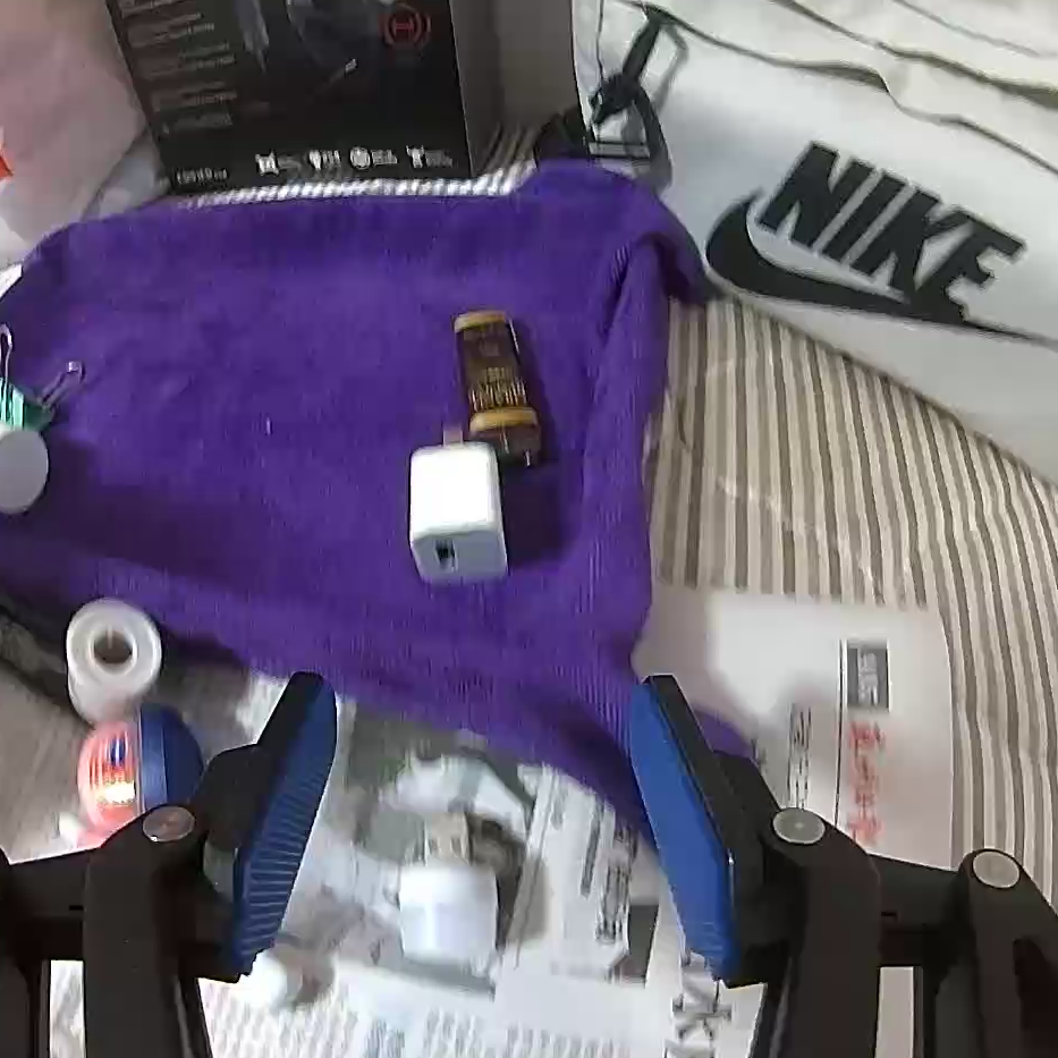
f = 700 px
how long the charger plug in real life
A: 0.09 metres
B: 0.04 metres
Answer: B
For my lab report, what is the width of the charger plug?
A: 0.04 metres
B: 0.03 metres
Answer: B
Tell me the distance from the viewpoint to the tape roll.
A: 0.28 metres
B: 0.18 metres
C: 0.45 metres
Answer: B
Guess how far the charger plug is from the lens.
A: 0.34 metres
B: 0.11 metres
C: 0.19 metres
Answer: C
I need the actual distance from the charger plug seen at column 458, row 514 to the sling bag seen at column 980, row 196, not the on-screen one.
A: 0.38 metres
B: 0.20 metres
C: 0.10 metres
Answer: B
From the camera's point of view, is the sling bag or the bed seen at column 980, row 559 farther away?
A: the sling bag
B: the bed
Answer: B
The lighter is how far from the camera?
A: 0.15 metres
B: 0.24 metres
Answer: B
